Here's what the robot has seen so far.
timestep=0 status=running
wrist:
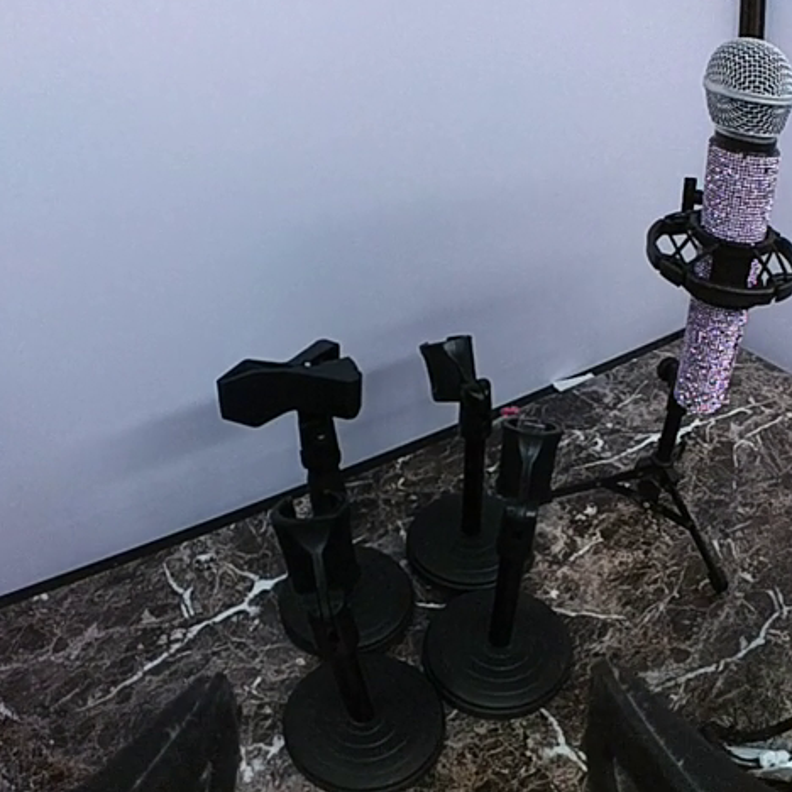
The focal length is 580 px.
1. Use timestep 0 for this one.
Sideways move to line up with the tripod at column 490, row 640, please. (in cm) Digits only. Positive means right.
6.1
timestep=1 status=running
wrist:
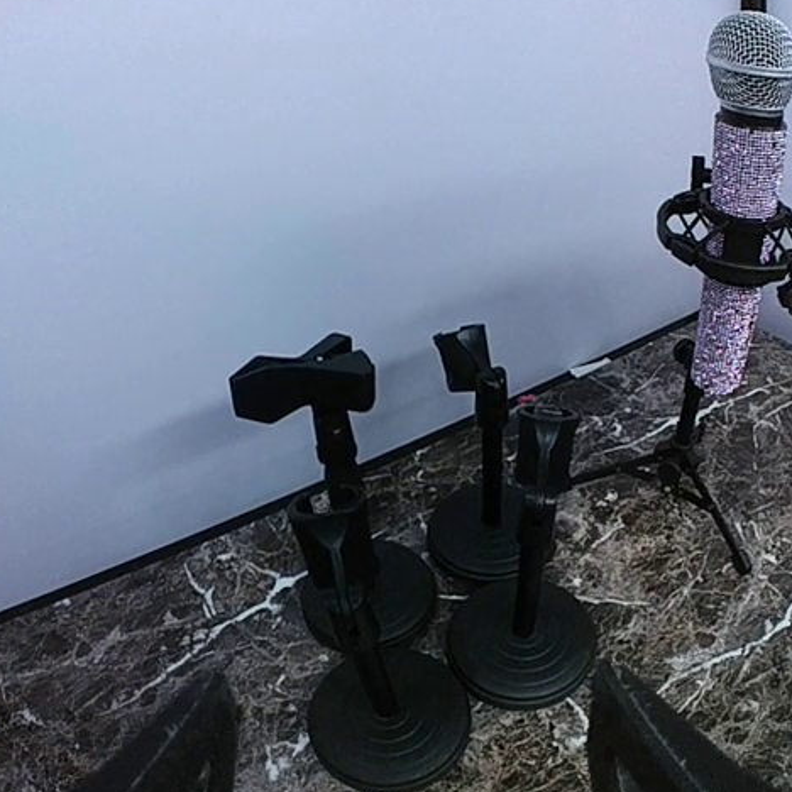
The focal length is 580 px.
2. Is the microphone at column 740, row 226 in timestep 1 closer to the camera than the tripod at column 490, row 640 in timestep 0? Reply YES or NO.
YES
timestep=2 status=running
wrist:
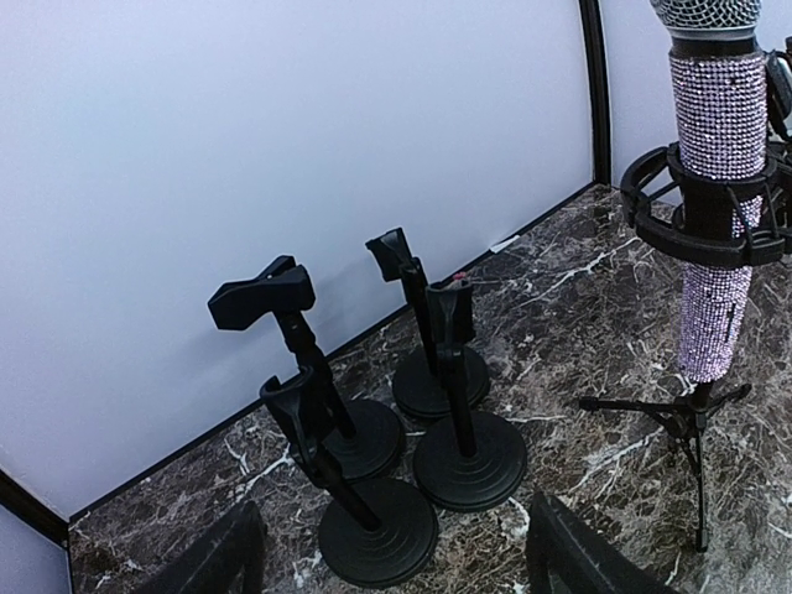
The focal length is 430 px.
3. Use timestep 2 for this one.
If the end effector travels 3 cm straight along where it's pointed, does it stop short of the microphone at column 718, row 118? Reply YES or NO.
YES
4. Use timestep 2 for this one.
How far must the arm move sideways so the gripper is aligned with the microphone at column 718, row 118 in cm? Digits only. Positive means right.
12.1
